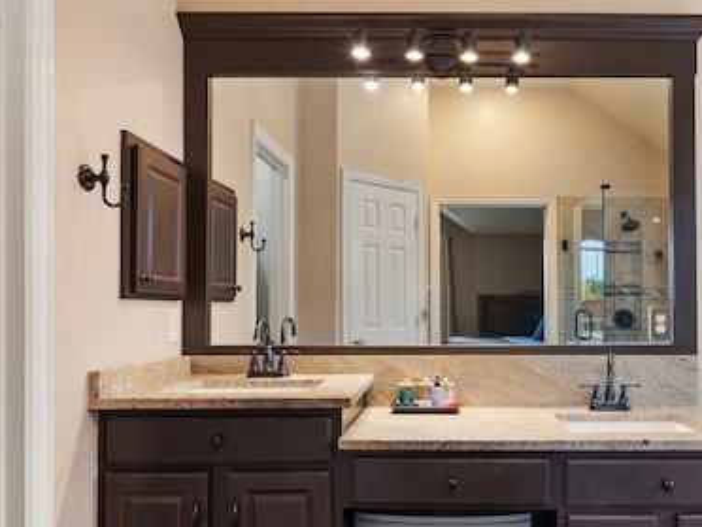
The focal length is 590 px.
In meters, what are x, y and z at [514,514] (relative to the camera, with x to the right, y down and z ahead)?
(0.55, 0.85, 1.86)

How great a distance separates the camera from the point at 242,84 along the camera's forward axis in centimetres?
264

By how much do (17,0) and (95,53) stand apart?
11.5 inches

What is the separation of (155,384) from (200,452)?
1.41ft

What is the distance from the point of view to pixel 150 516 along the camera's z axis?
1913mm

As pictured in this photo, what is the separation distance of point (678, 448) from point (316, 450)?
115 cm

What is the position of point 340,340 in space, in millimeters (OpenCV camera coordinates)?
(-32, 330, 2480)

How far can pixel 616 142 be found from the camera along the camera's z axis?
7.67 feet

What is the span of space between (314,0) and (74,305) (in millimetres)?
1577

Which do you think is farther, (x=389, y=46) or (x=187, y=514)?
(x=389, y=46)

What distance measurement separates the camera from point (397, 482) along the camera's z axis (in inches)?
71.5

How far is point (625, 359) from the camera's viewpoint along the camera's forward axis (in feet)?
7.39

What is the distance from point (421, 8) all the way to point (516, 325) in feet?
4.52

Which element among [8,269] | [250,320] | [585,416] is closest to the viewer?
[8,269]

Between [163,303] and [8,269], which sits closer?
[8,269]

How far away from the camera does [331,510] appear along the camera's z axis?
1.84 m

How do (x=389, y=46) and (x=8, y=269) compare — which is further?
(x=389, y=46)

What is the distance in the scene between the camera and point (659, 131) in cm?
232

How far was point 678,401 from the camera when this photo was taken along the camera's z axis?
221cm

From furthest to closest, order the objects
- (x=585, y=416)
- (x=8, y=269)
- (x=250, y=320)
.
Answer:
(x=250, y=320), (x=585, y=416), (x=8, y=269)

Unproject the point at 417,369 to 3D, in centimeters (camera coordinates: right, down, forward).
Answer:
(28, 44, 240)

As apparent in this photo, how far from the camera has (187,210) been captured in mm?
2578

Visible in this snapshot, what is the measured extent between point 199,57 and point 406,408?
167 centimetres
